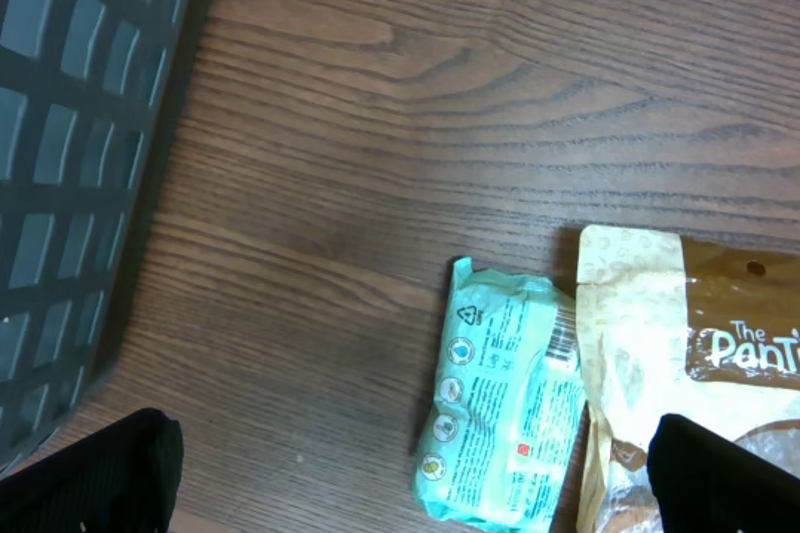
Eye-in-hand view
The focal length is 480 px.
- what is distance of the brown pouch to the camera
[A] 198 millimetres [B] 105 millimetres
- [A] 198 millimetres
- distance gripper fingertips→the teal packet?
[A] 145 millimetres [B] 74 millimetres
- [A] 145 millimetres
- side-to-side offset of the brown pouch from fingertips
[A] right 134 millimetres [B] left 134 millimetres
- [A] right 134 millimetres
